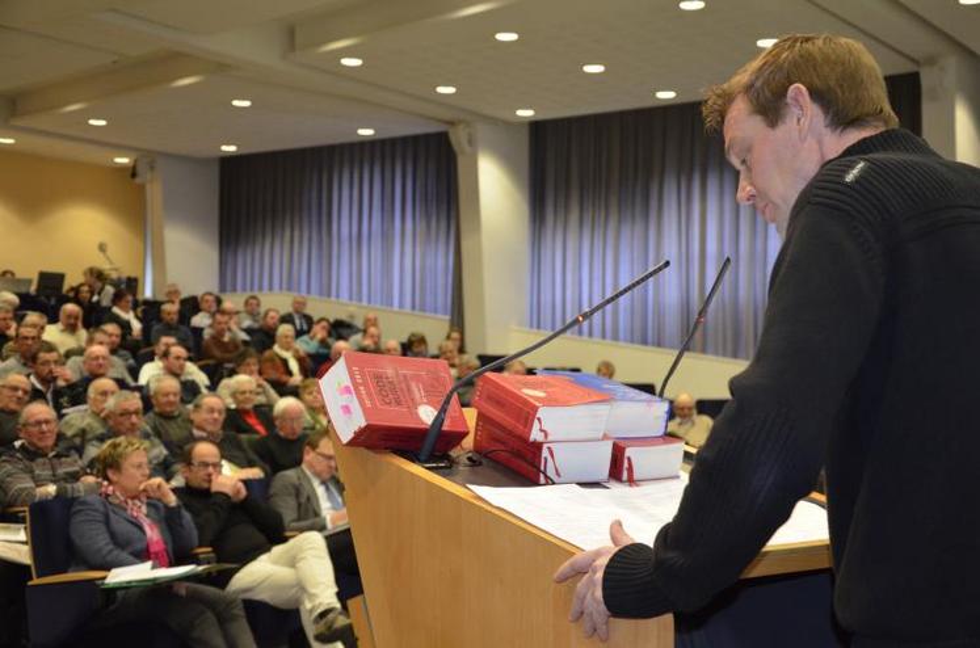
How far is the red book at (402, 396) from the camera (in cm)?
188.5
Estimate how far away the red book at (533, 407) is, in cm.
174.5
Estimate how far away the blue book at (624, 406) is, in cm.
183.0
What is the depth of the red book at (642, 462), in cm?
178.8
